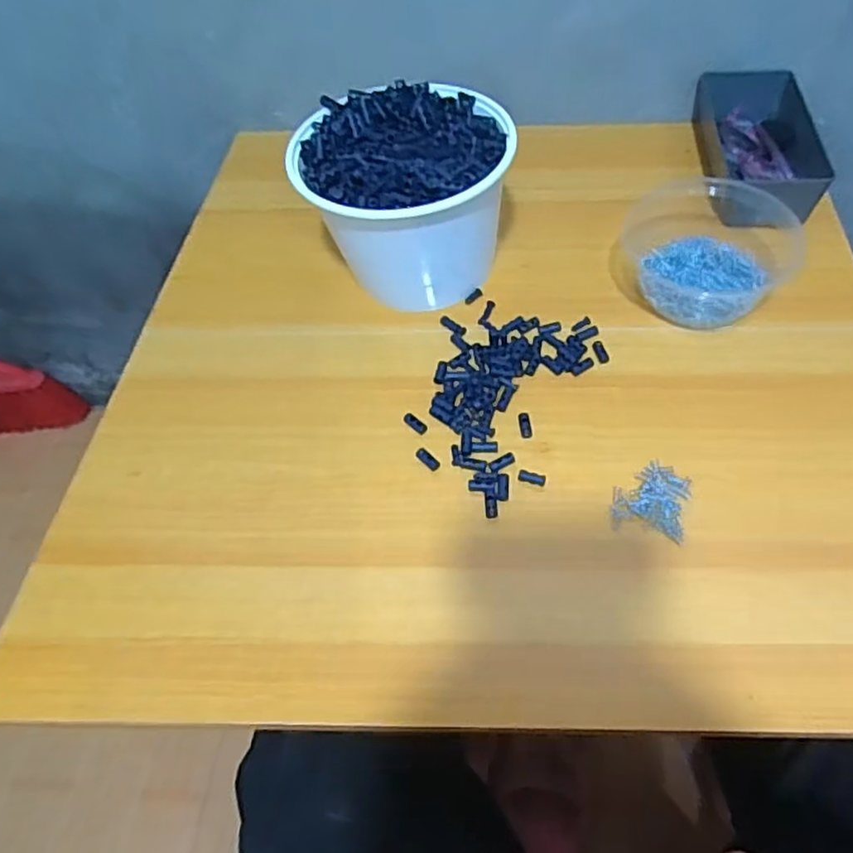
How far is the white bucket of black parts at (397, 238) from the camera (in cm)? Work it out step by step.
Endpoints: (283, 161), (513, 161)
Real size ~ 18.4 cm
Apparent size = 513 - 283 = 230 px
Focal length ~ 660 px
Depth = focal length * real size / apparent size = 660 * 18.4 / 230 = 52.8 cm
